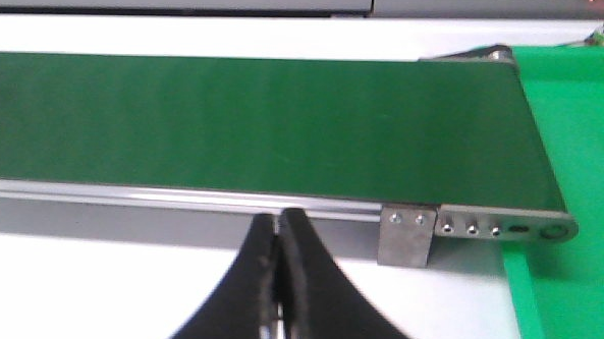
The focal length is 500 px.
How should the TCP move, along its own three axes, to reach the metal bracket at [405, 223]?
8.0 cm right / 10.9 cm down / 18.0 cm forward
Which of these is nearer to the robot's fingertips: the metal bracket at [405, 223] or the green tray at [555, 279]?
the metal bracket
